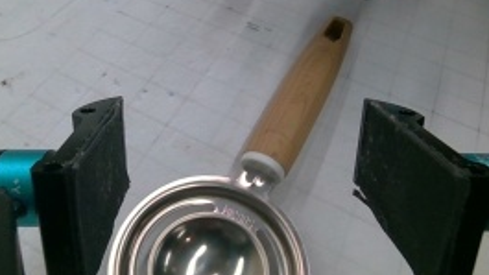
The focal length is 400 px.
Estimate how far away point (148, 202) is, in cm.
15.9
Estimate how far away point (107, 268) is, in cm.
15.8
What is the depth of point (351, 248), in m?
0.168
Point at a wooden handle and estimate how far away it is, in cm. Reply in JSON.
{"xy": [283, 130], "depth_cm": 17.9}
